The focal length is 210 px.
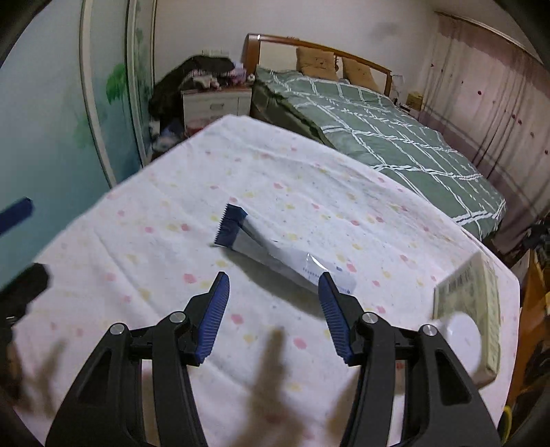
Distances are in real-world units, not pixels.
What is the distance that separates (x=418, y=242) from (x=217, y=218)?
23.9cm

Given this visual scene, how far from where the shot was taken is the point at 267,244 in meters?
0.16

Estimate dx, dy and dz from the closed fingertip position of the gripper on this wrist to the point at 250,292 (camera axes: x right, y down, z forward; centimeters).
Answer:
(-1.9, 1.7, 3.1)

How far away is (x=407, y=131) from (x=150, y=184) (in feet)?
5.67

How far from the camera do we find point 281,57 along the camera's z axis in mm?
1601

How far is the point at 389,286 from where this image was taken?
0.18 metres

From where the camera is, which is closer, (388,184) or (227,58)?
(388,184)

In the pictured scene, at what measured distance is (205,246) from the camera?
0.599ft

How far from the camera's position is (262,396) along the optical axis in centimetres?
10.7

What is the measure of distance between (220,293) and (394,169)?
2.846 feet

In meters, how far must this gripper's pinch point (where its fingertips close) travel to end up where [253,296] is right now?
0.04

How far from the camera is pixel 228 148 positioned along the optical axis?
29.0 centimetres

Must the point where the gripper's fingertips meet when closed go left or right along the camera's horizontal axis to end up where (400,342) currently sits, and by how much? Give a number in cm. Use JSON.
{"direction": "right", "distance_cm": 4.9}

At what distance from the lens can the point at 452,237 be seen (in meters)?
0.22

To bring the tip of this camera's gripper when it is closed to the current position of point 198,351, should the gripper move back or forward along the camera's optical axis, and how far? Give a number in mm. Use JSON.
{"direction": "back", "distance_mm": 67}

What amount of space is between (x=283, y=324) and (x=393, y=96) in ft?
11.08

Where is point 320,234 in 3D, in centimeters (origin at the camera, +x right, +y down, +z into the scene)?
(4.8, 0.9, 21.0)

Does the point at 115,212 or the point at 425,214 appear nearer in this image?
the point at 115,212

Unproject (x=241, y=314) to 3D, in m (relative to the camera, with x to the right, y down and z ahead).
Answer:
(-0.024, 0.067, 0.147)

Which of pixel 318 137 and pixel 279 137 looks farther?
pixel 318 137

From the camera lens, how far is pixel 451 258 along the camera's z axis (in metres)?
0.20

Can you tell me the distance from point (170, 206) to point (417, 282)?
10.98 inches

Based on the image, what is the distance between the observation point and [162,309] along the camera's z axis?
13.8cm

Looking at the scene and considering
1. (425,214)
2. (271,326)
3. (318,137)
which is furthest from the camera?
(318,137)

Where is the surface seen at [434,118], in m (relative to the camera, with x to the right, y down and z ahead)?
(2.297, -1.515, 2.051)

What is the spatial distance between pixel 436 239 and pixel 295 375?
0.792 feet

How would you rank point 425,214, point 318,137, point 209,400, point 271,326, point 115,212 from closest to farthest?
point 209,400
point 271,326
point 115,212
point 425,214
point 318,137
